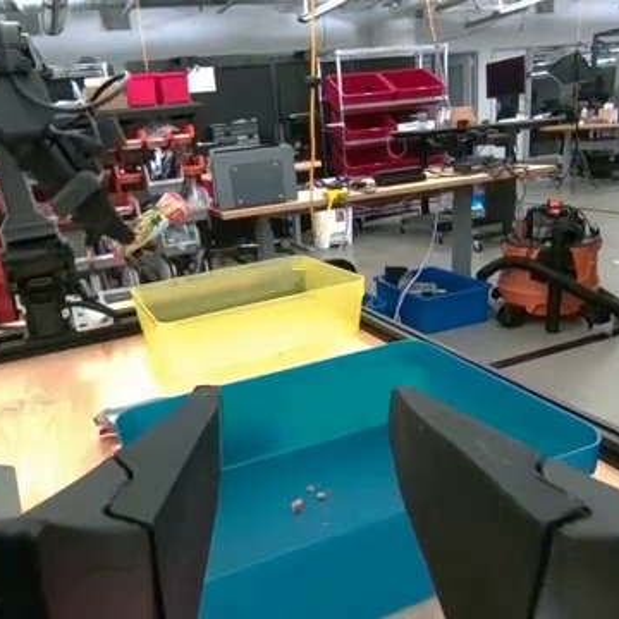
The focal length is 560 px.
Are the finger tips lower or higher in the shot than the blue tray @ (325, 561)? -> higher
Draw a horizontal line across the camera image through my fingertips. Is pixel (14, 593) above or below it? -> below
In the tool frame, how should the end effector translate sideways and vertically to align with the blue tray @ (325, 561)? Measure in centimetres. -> right by 2.4 cm; down by 15.0 cm
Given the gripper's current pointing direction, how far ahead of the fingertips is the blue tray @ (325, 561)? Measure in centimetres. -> roughly 11.1 cm
